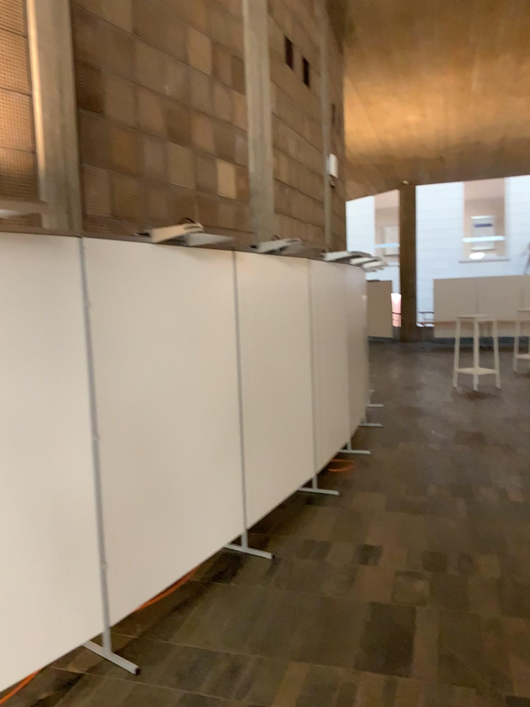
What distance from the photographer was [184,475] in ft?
10.7

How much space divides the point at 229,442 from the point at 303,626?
118cm

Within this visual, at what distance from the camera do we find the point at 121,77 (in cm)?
313

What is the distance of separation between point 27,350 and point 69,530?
810 mm

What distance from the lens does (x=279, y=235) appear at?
4785 millimetres

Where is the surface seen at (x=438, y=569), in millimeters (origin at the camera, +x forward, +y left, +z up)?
(3420, -1021, -1301)

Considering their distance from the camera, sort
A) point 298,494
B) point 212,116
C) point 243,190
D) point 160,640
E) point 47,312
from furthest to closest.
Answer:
point 298,494 → point 243,190 → point 212,116 → point 160,640 → point 47,312

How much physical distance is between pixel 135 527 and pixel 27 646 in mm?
682

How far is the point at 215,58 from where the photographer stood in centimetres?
394

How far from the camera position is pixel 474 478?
4.83 m

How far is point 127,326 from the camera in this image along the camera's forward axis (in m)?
2.83

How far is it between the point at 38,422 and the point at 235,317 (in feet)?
5.14

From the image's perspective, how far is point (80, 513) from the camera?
8.53 ft

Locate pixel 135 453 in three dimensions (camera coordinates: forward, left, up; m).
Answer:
(2.89, 0.63, -0.53)

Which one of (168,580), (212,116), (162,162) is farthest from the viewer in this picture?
(212,116)

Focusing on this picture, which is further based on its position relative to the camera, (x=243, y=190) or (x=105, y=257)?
(x=243, y=190)

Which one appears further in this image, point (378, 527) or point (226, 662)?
point (378, 527)

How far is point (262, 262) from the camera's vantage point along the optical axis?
4.03 metres

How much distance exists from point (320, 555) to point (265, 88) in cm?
346

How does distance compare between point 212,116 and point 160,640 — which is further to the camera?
point 212,116

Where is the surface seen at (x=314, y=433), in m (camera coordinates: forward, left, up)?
(4.98, -0.43, -0.75)

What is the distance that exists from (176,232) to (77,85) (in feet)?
2.75

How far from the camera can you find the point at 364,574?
340 cm
